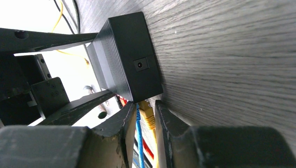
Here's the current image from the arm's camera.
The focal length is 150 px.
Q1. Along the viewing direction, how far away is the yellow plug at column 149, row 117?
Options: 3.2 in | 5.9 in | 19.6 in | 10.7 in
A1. 5.9 in

